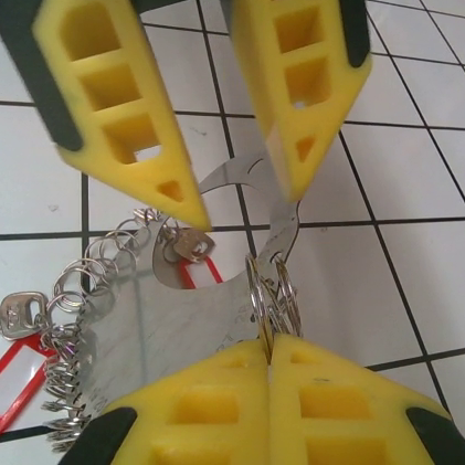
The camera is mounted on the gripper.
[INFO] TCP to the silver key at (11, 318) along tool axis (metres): 0.098
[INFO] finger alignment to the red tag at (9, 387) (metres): left: 0.119, down: 0.093
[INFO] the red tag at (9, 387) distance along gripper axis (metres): 0.073
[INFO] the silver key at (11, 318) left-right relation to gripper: left
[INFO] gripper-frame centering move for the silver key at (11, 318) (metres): left: 0.125, down: 0.073
